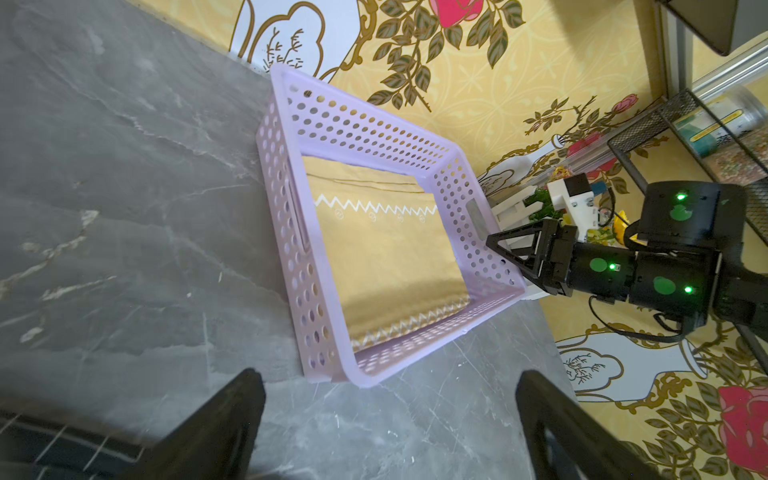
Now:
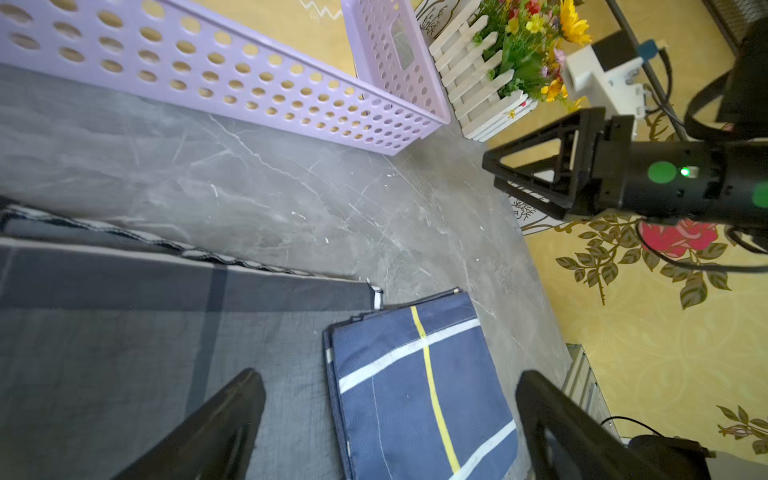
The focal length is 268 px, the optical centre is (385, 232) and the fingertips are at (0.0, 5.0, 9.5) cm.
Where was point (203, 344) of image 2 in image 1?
out of view
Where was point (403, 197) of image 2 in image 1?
[471, 388]
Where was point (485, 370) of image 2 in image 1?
out of view
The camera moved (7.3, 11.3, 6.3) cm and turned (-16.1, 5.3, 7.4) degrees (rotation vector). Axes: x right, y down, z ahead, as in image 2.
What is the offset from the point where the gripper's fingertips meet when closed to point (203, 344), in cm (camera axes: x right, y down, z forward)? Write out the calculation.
In image 1: out of view, so can't triangulate
Depth ~ 14.4 cm
Right of the camera ~ -9.8 cm
Down from the camera ~ 5.6 cm
Offset = (right, down, depth) - fingertips = (-9.8, 5.6, 14.4) - (0.0, 5.0, 9.5) = (-9.8, 0.6, 4.9) cm
Is that point where the fingertips would close? no
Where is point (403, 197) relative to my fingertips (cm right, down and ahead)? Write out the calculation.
In image 1: (471, 388)
Lens distortion: small, but non-square pixels can throw off triangulation
Depth ~ 33.3 cm
Right of the camera ~ 2.1 cm
Down from the camera ~ -4.1 cm
Offset = (right, down, depth) - fingertips = (2.1, -4.1, 33.3) - (0.0, 5.0, 9.5) = (2.1, -9.1, 23.8) cm
Is that point where the fingertips would close? no
